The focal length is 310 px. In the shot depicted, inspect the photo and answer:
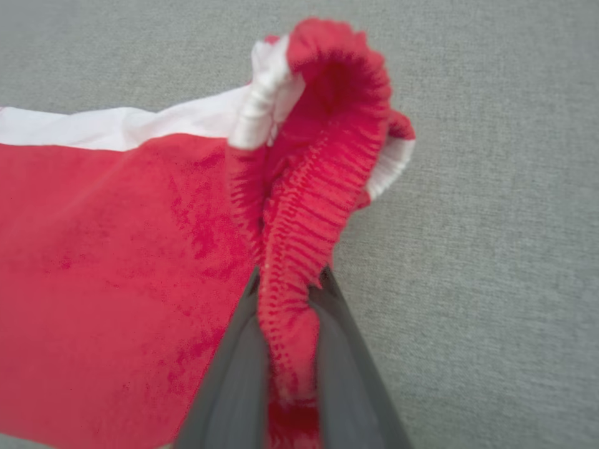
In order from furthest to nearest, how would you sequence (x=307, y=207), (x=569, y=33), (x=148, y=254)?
(x=569, y=33) → (x=148, y=254) → (x=307, y=207)

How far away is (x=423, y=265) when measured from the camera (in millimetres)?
143

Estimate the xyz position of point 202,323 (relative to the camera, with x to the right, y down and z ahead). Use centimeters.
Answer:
(-4.2, 4.3, 13.2)

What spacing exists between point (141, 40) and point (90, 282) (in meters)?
0.190

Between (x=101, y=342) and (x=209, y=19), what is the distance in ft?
0.748

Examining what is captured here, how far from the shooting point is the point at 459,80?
6.80 inches

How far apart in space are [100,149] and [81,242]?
0.059 metres

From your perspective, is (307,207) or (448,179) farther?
(448,179)

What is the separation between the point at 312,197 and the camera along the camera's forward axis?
0.080 metres

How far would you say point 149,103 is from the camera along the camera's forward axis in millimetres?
198

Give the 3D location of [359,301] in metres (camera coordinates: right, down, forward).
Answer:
(0.027, 0.035, 0.141)

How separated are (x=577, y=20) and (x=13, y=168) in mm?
360

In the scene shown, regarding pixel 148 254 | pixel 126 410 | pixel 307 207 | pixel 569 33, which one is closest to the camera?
pixel 307 207

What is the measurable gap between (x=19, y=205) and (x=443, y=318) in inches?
9.44

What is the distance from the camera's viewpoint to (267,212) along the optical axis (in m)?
0.082

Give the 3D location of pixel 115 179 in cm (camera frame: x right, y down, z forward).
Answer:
(-9.6, -2.4, 15.3)

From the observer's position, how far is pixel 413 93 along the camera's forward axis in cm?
17.3

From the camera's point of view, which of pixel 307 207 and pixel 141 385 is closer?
pixel 307 207

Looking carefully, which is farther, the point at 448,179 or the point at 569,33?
the point at 569,33

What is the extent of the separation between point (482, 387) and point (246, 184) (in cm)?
12.5

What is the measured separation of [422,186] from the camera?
154mm

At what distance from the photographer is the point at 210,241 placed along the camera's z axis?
0.142 metres

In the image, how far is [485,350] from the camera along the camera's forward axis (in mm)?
130
